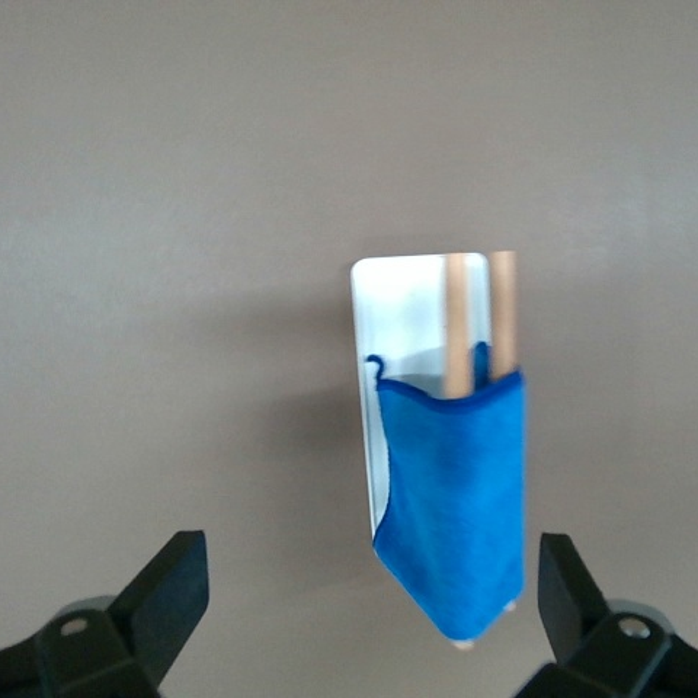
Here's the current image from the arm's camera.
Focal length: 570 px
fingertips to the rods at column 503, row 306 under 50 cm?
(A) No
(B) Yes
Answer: (B)
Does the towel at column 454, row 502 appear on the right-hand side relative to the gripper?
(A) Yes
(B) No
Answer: (A)
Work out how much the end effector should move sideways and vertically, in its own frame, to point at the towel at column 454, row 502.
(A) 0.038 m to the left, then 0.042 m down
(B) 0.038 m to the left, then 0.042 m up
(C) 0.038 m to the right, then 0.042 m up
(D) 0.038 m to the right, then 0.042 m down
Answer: (D)
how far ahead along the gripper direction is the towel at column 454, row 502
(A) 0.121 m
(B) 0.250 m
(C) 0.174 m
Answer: (C)
